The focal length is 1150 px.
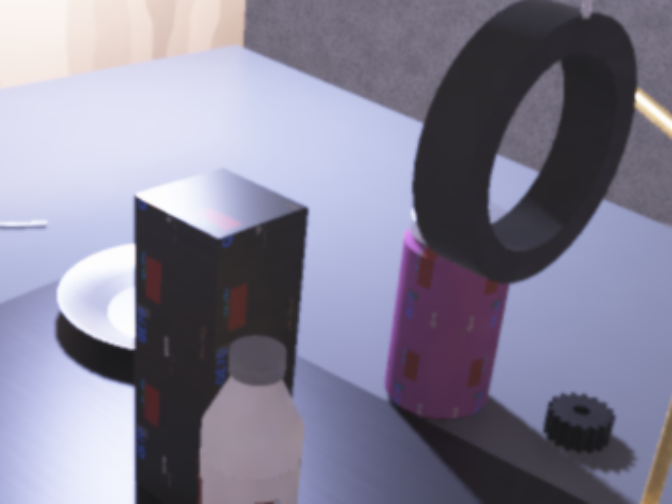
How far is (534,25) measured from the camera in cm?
40.7

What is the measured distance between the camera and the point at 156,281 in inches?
25.94

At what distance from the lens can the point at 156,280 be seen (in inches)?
25.92

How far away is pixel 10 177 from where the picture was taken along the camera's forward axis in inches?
45.97

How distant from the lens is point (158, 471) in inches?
28.18

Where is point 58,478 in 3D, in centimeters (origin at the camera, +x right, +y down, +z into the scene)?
(-18.3, 14.9, 73.6)

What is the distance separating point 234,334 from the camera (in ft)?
2.124

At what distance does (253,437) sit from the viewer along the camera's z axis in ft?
1.962

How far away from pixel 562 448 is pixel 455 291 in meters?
0.143

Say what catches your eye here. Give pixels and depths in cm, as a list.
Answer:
- gear (579, 422): 81.8 cm
- bottle (249, 480): 60.5 cm

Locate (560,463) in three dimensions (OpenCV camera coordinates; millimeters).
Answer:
(156, 148, 807)

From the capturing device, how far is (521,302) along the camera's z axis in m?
1.018
